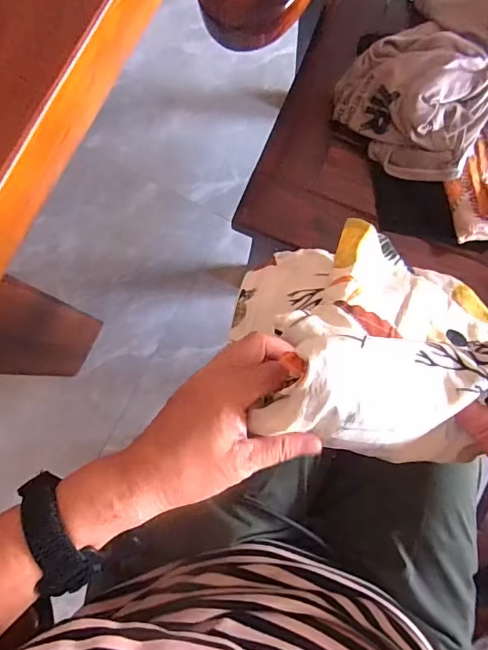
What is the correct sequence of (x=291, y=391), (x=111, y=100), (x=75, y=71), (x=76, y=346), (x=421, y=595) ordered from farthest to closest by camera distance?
(x=111, y=100), (x=76, y=346), (x=421, y=595), (x=75, y=71), (x=291, y=391)

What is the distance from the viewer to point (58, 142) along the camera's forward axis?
35.7 centimetres

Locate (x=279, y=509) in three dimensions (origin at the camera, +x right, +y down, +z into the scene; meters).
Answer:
(0.030, 0.159, 0.396)

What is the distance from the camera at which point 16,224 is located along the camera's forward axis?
35.4 centimetres

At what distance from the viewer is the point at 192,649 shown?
23.6 cm

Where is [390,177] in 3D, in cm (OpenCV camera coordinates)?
(19.1, -19.2, 60.6)

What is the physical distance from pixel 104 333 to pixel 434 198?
2.243 ft

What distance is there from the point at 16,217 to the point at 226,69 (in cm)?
92.9

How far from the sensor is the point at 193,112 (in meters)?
1.082

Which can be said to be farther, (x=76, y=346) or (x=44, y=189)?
(x=76, y=346)

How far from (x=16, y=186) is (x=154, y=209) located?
74.5 centimetres

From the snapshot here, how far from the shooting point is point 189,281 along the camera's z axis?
40.53 inches

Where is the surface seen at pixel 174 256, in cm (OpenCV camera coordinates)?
(-14.9, -14.7, 101.4)

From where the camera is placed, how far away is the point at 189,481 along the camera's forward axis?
10.91 inches

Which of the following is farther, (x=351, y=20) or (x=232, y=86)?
(x=232, y=86)

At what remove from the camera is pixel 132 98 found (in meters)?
1.041

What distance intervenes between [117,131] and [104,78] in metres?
0.716

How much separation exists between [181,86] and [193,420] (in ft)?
3.282

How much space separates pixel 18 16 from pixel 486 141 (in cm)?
53.0

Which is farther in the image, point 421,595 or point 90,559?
point 421,595

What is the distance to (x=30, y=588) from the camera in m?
0.259

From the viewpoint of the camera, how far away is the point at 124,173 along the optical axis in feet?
3.407

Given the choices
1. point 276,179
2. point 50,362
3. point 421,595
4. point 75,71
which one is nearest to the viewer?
point 75,71
